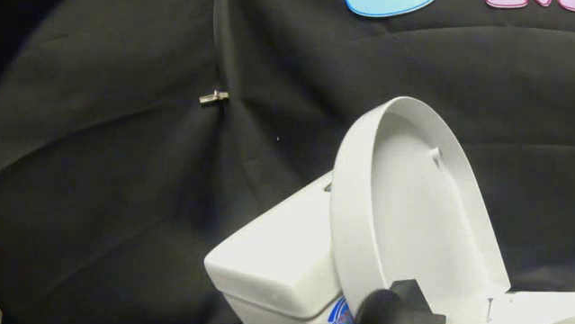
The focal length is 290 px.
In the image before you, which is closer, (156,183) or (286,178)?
(156,183)

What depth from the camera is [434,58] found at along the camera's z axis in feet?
2.192

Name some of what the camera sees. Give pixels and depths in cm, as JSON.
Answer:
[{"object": "tank", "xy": [275, 265], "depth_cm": 19.5}]

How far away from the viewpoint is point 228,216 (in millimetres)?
986

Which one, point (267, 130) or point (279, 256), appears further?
point (267, 130)

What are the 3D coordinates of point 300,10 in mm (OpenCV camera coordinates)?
(-22, -583, 851)

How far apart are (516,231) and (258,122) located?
0.976 metres

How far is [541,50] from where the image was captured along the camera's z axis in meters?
0.483

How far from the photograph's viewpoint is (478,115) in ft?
2.114

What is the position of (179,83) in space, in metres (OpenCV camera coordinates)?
(-0.385, -0.305, 0.883)

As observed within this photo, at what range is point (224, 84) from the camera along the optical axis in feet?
3.358

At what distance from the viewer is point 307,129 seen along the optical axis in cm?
96.3

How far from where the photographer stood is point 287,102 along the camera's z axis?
0.970m

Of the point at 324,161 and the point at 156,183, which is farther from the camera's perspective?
the point at 324,161

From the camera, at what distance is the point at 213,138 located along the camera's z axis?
979 millimetres

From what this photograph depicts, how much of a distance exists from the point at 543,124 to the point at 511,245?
1.544ft

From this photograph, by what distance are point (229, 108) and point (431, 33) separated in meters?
0.711

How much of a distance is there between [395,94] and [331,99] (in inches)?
7.90
